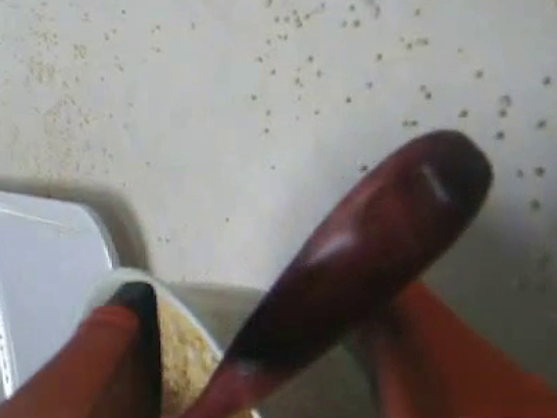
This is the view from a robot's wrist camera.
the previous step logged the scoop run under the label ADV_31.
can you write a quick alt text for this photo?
a shiny dark reddish-brown utensil held over a pale surface scattered with small grains, with orange gripper fingers at the bottom.
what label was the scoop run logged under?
the scoop run was logged under ADV_31.
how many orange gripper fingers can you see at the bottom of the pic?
there are two orange fingers, one on each side.
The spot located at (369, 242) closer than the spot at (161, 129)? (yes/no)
yes
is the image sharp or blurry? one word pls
blurry
